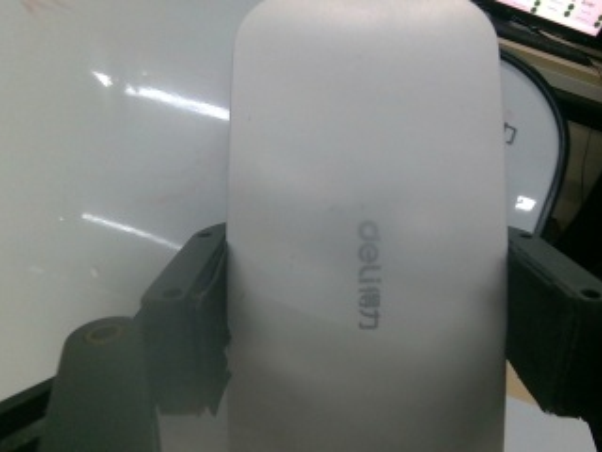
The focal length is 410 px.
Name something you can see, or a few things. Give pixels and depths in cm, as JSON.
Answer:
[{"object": "white whiteboard eraser", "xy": [362, 234], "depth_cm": 8.5}]

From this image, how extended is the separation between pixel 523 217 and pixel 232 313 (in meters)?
0.088

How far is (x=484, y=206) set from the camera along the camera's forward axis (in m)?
0.083

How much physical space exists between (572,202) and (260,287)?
1.547 metres

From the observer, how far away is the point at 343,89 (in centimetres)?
8.8

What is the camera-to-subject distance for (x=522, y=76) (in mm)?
117

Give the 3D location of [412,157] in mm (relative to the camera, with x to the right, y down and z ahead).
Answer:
(24, -14, 85)

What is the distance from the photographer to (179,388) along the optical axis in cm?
7.4

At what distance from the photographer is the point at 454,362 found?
0.272 ft

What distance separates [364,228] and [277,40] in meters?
0.046

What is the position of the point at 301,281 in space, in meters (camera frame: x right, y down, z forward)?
(0.000, 0.011, 0.085)

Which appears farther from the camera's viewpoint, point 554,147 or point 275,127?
point 554,147

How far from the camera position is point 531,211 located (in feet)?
0.383

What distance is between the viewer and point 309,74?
0.291 ft

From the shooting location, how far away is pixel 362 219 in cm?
8.5

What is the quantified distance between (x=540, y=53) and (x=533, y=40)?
14.4 centimetres

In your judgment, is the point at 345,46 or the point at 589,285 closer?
the point at 589,285

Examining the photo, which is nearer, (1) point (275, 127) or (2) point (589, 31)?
(1) point (275, 127)
